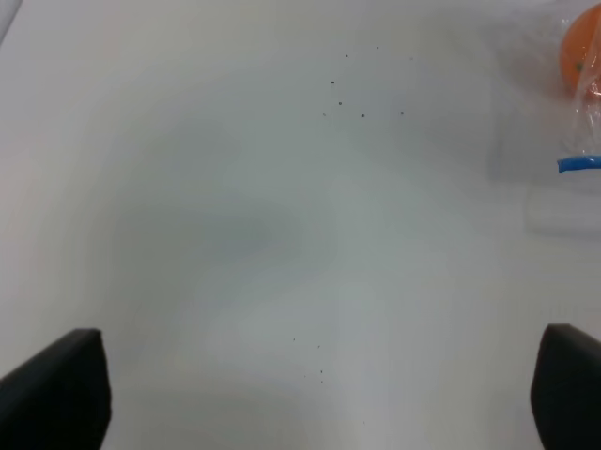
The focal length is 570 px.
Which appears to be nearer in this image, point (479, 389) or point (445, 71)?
point (479, 389)

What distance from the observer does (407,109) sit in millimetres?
505

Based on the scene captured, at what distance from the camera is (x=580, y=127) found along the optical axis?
0.503 m

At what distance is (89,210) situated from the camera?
0.454 meters

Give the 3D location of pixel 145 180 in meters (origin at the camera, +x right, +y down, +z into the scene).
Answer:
(-0.131, -0.039, 0.467)

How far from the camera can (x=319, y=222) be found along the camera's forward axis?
452mm

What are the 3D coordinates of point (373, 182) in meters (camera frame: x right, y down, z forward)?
(0.056, -0.038, 0.470)

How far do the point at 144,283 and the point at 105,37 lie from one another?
255 millimetres

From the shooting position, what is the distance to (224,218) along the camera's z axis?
0.452 metres

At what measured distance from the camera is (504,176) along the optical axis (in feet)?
1.561

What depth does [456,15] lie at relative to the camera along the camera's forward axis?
56.1 cm

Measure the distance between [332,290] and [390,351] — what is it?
61 mm

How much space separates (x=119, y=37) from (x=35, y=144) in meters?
0.135

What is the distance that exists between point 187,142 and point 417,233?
0.206 metres

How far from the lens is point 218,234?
0.446m

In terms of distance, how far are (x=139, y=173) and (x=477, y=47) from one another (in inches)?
13.07

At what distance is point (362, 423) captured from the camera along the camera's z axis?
36.7 centimetres

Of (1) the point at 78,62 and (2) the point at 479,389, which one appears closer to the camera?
(2) the point at 479,389

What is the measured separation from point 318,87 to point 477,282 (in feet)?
0.730

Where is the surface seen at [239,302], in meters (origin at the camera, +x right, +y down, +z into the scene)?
(-0.049, 0.054, 0.420)
